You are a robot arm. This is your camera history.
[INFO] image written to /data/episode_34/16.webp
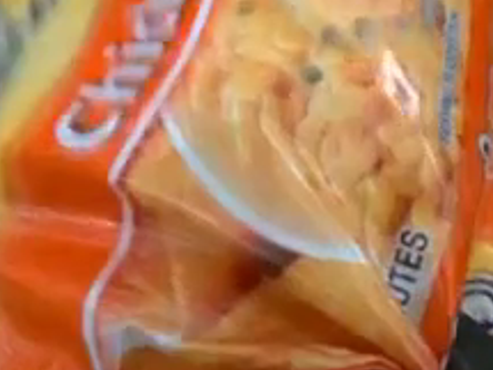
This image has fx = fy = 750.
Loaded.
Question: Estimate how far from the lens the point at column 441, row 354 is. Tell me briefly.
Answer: Around 8.7 cm.

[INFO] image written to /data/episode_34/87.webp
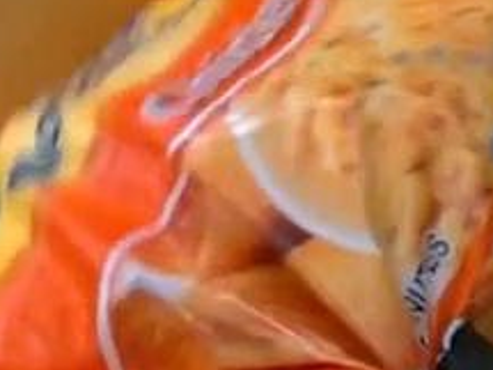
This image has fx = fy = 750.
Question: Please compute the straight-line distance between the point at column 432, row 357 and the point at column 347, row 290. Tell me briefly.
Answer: It comes to 1.3 cm.

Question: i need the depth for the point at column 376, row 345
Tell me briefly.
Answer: Close to 8.7 cm.

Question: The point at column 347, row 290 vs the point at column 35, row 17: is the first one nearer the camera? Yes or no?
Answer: yes

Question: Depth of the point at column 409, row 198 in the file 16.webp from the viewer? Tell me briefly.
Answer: Approximately 9.6 cm.

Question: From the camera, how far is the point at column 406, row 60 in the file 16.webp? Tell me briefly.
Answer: 10.3 cm, roughly.

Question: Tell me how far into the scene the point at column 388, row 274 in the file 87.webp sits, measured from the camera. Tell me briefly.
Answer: Roughly 9.1 cm from the viewpoint.

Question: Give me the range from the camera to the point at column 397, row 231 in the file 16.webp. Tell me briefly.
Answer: The camera is 9.4 cm from the point at column 397, row 231 in the file 16.webp.

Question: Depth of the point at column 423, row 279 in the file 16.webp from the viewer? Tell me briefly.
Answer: The camera is 9.1 cm from the point at column 423, row 279 in the file 16.webp.

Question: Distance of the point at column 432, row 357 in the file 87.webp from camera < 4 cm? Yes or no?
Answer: no

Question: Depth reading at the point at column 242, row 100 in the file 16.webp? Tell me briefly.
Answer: The depth is 10.2 cm.

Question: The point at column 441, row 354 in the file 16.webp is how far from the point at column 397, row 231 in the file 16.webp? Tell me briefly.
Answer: approx 1.7 cm

